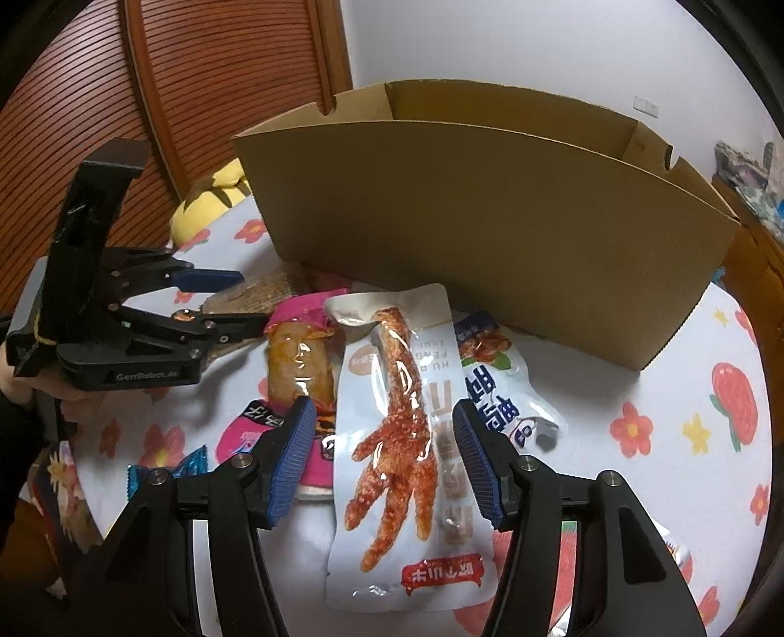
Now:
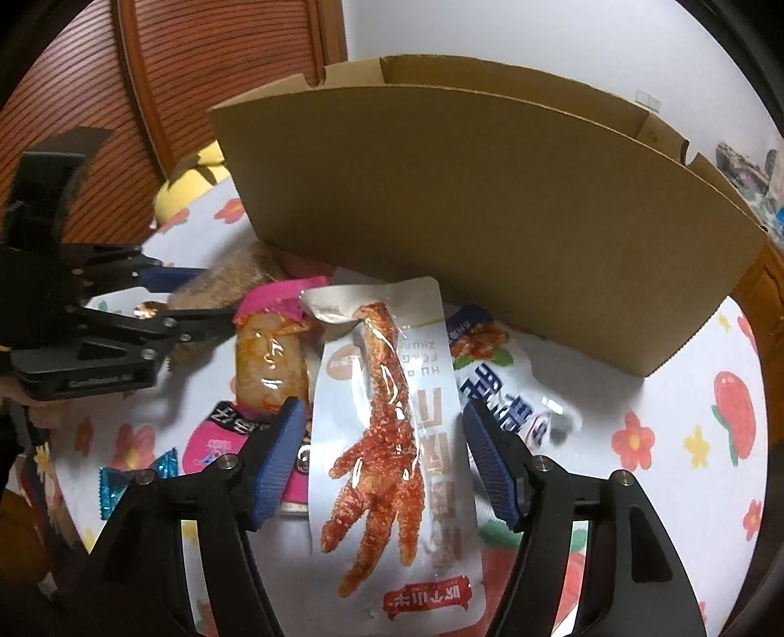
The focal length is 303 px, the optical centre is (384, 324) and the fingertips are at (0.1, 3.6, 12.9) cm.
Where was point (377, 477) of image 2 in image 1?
[396, 458]
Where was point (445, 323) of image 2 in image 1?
[453, 325]
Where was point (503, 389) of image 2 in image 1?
[495, 390]
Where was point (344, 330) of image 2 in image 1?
[363, 333]
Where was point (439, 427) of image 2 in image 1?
[449, 414]
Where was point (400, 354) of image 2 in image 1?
[413, 351]
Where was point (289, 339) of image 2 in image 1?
[315, 343]
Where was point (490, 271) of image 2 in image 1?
[493, 280]
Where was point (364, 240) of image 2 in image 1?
[380, 255]
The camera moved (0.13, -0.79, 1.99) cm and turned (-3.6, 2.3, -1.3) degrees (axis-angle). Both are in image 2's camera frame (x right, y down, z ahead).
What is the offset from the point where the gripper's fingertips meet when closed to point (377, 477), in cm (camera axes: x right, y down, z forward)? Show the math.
In image 1: (396, 458)
Lens distortion: too large to triangulate
Depth ≈ 10.5 cm
Right of the camera ≈ -0.2 cm
Down from the camera ≈ 5.9 cm
Offset = (right, down, depth) - fingertips = (-0.2, 5.9, 10.5) - (0.1, 3.6, 12.9) = (-0.3, 2.3, -2.4) cm
Between the fingers? maybe
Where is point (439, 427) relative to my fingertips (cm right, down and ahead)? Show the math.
In image 1: (449, 414)
Lens distortion: small
With the camera's turn undone = (449, 414) rotated by (3.6, -2.3, 1.3) degrees = (434, 394)
Shift in y = 394 - 427 = -33 px
Pixels from centre = 394 - 324 = 70 px
Depth = (focal length × move down - pixels from centre × move ahead) / shift = (303 × (-0.79) - 70 × 1.99) / (-33) = (-239.37 - 139.3) / (-33) = -378.67 / (-33) = 11.5 cm
Right of the camera ≈ 2.2 cm
Down from the camera ≈ 4.1 cm
Offset = (right, down, depth) - fingertips = (2.2, 4.1, 11.5) - (0.1, 3.6, 12.9) = (2.1, 0.5, -1.4) cm
Between the fingers? maybe
